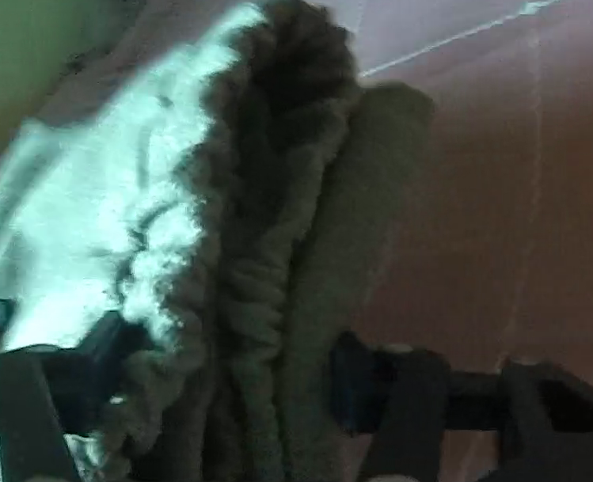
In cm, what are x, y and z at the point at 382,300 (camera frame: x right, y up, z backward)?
(4.1, -2.9, -28.2)

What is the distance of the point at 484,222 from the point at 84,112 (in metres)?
0.847

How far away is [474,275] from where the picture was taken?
25.1cm

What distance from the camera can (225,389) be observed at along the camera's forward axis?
0.128m

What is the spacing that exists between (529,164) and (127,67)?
88.1 cm

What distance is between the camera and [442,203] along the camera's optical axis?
0.290m

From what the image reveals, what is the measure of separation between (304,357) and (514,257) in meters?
0.144

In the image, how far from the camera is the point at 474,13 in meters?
0.355

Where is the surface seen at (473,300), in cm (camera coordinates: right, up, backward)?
(7.5, -2.6, -24.4)

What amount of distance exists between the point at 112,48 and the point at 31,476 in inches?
46.66

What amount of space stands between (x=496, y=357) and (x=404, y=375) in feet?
0.470

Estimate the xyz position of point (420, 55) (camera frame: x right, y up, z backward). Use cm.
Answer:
(8.5, 12.1, -37.5)

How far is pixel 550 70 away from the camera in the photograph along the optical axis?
0.281 m

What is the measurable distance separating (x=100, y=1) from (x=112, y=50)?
0.200m

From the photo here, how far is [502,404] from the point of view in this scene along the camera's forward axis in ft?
0.282

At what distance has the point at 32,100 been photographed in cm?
126.4

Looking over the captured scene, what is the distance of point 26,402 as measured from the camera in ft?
0.247

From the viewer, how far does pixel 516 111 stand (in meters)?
0.285
